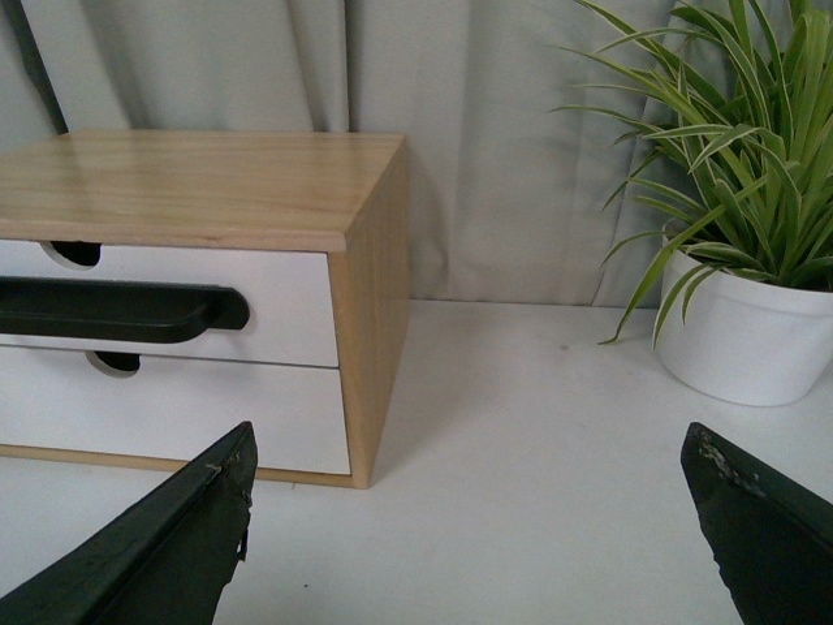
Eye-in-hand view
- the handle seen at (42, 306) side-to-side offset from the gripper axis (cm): left: 23.2
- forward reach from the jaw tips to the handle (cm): 19.1
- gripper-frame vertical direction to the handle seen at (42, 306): down
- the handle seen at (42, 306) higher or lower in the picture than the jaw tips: higher
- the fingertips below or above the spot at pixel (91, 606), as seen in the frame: above
